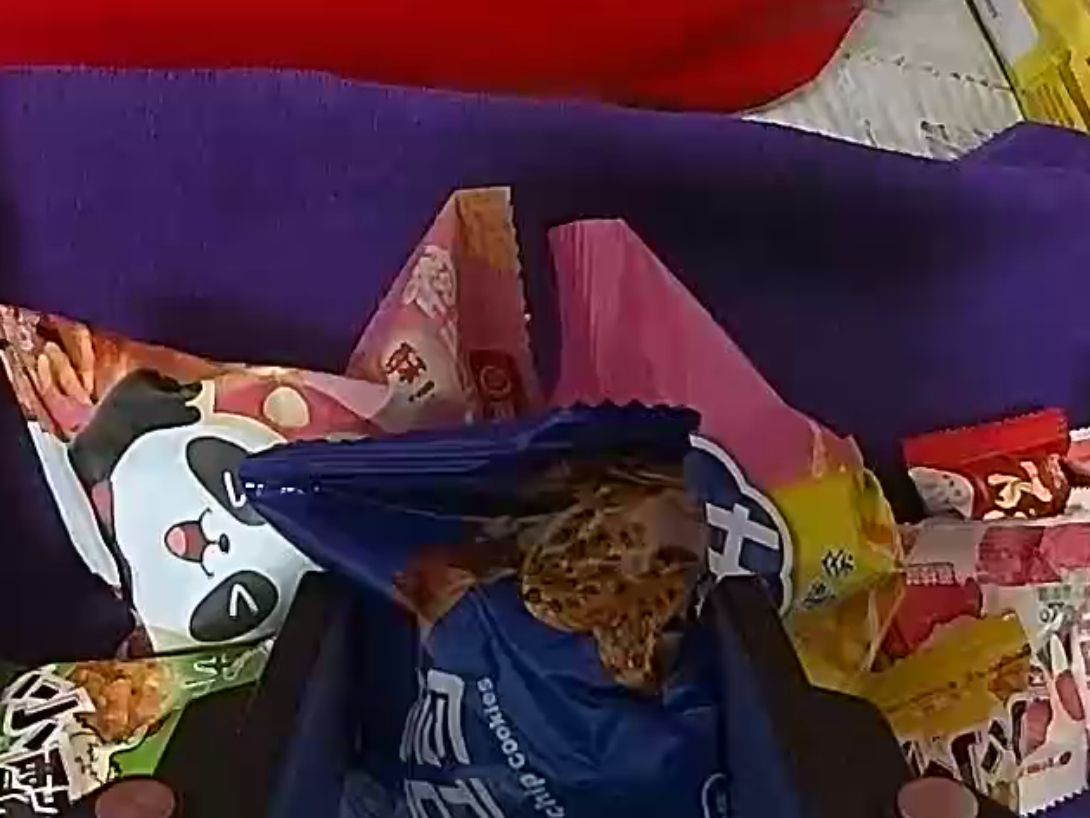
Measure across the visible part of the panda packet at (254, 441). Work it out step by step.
Actual size ≈ 7.8 cm
Opposite edges: (51, 490), (533, 374)
Size in the image = sqrt((533 - 51)^2 + (490 - 374)^2) = 496 px
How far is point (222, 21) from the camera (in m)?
0.21
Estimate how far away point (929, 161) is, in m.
0.26
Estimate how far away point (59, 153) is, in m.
0.19
